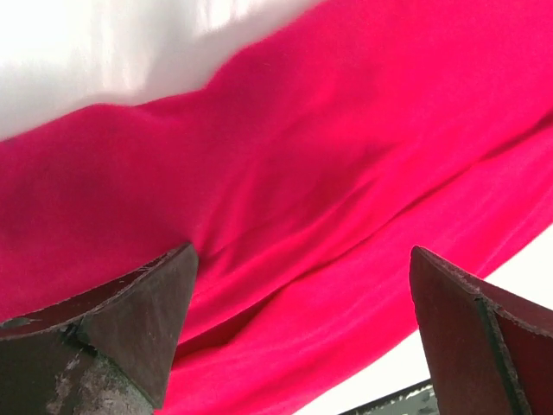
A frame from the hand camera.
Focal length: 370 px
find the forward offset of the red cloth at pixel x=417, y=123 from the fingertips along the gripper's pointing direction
6.5 cm.
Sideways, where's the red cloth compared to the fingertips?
Right: 5.6 cm.
